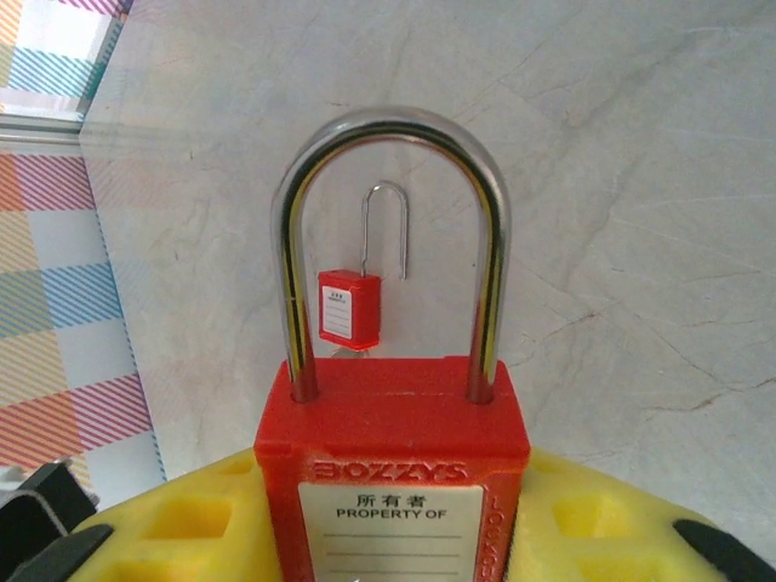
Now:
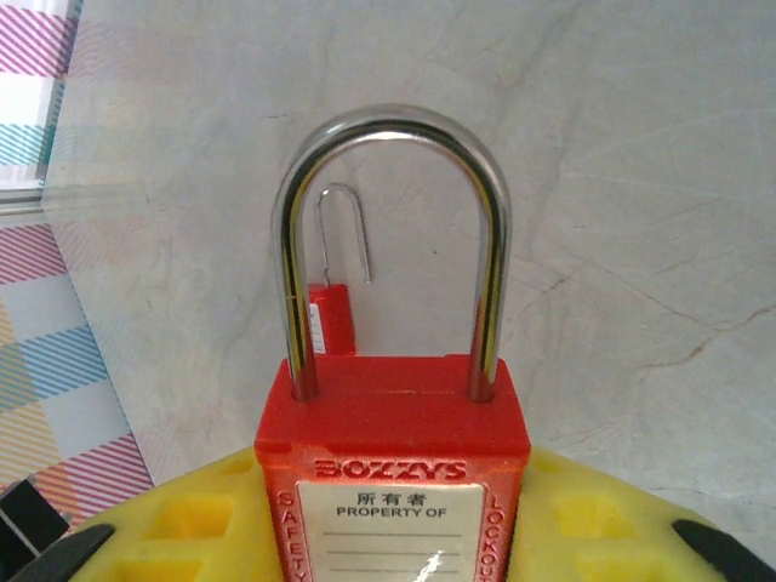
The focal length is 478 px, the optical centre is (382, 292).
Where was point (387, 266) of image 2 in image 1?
[424, 268]
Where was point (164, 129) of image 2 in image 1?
[220, 91]
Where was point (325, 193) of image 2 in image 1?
[376, 188]
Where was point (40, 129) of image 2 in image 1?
[89, 64]
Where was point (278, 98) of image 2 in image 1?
[343, 87]
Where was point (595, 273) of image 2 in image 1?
[625, 315]
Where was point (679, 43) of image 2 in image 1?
[748, 121]
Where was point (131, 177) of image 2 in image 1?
[178, 131]
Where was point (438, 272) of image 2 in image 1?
[473, 283]
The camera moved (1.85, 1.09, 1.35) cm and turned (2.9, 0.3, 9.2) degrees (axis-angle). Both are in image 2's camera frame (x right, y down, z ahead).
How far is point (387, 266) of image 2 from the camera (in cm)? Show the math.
Same point in image 1: (424, 268)
Lens distortion: small
With the camera's turn undone = (424, 268) rotated by (-2.9, -0.3, -9.2) degrees = (419, 286)
Shift in x = 419 - 387 = 32 px
Pixels from centre = 419 - 382 = 37 px
Depth = (focal length * move right - pixels from centre * move ahead) / shift = (478 * 1.85 - 37 * 1.35) / 32 = (884.3 - 49.95) / 32 = 834.35 / 32 = 26.1 cm
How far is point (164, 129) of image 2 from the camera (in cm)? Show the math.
Same point in image 1: (220, 91)
Lens distortion: small
With the camera's turn undone = (220, 91) rotated by (-2.9, -0.3, -9.2) degrees = (193, 146)
Shift in x = 193 - 164 = 29 px
Pixels from centre = 193 - 382 = -189 px
Depth = (focal length * move right - pixels from centre * move ahead) / shift = (478 * 1.85 - (-189) * 1.35) / 29 = (884.3 - (-255.15)) / 29 = 1139.45 / 29 = 39.3 cm
